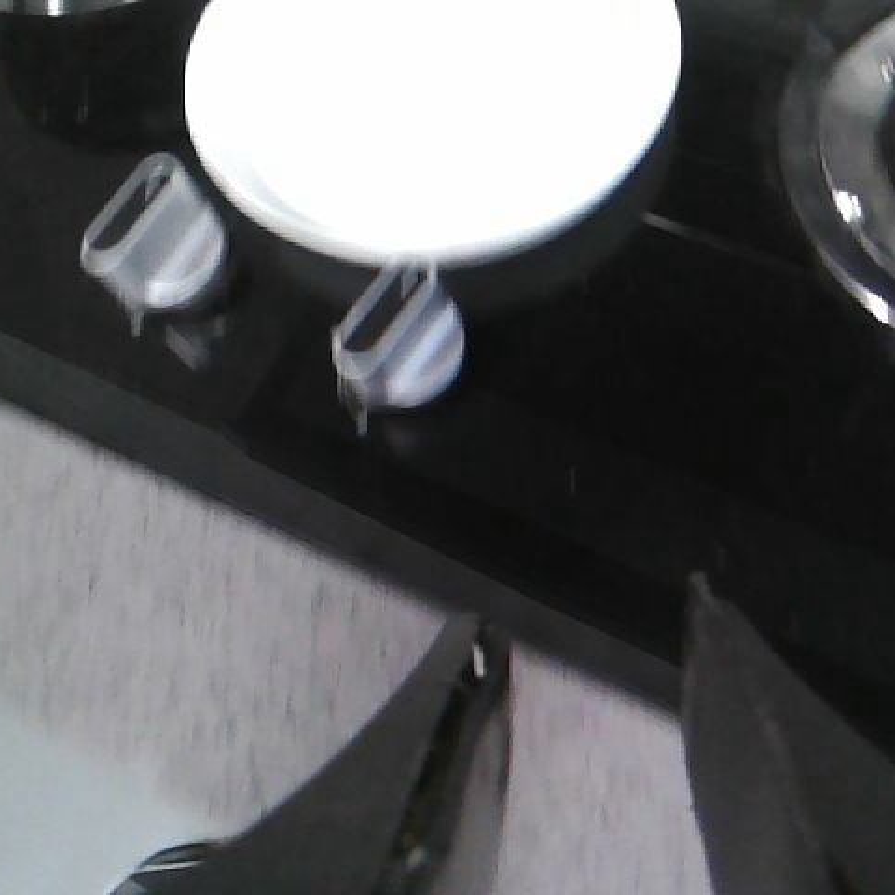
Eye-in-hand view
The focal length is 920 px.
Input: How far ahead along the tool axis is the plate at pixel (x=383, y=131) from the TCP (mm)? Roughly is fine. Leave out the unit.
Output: 276
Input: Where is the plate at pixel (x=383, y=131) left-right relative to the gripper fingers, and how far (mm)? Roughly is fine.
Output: 79 left
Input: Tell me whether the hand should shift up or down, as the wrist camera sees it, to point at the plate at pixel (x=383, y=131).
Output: up
